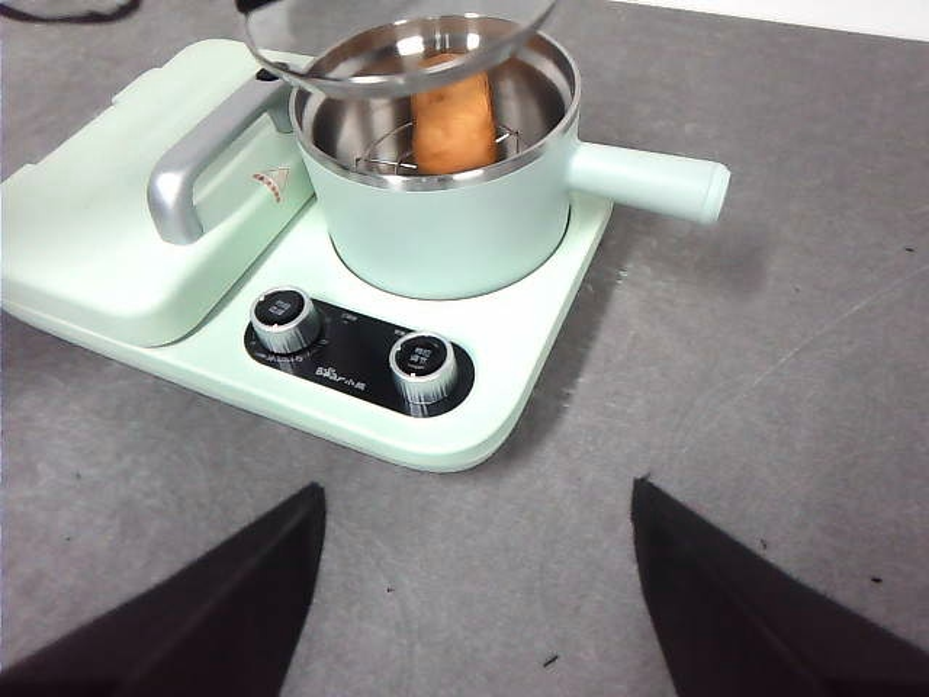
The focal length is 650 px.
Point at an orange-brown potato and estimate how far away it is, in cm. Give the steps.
Position in the image: (453, 115)
Edge pixels: (413, 129), (492, 119)
Span in the image = sqrt((492 - 413)^2 + (129 - 119)^2) = 80 px
Real span: about 4.3 cm
Distance from the camera = focal length * real span / span in the image = 650 * 4.3 / 80 = 34.9 cm
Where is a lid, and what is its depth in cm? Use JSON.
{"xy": [379, 39], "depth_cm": 39.6}
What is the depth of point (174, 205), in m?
0.351
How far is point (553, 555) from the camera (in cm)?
33.9
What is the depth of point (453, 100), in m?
0.348
